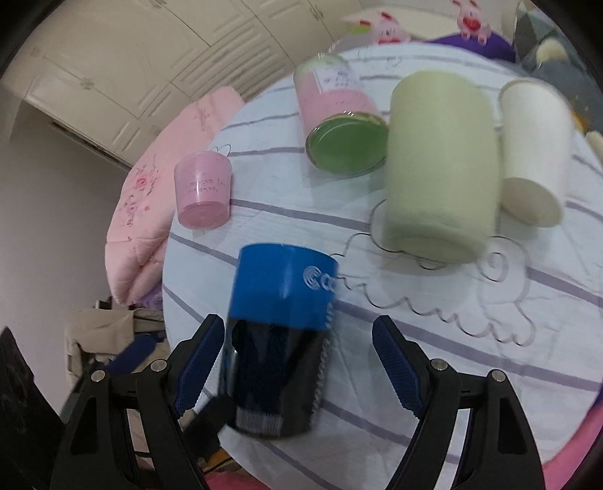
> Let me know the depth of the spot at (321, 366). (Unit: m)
0.116 m
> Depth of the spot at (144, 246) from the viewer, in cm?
72.3 cm
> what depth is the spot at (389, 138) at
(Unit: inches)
4.9 in
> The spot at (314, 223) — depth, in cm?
18.7 cm
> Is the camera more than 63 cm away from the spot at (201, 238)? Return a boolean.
False
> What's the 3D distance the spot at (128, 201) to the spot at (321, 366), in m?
1.176 m
